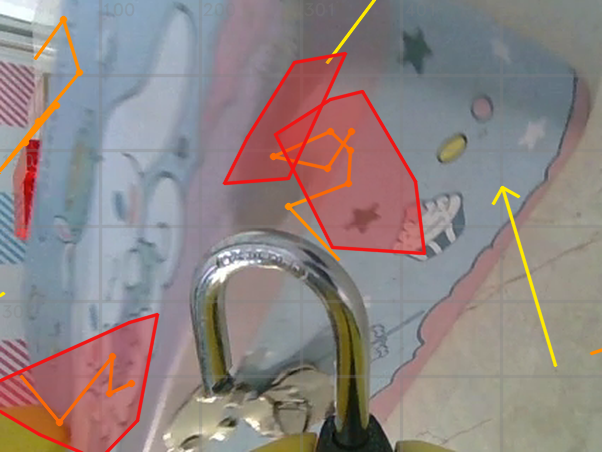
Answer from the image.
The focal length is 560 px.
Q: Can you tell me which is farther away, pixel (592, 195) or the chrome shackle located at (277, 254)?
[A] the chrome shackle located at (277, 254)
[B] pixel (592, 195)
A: B
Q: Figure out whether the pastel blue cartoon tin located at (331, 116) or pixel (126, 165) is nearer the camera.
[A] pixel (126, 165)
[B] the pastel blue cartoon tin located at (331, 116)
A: B
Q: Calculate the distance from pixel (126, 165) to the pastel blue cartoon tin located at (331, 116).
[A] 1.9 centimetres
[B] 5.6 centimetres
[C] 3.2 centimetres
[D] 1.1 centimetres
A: B
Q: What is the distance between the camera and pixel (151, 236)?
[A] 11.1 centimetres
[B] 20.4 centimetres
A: A
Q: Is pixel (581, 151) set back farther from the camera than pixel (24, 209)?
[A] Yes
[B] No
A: B
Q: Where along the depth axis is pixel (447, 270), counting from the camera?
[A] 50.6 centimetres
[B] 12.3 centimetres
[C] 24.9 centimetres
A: B
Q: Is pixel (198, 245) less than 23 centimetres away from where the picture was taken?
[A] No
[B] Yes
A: B
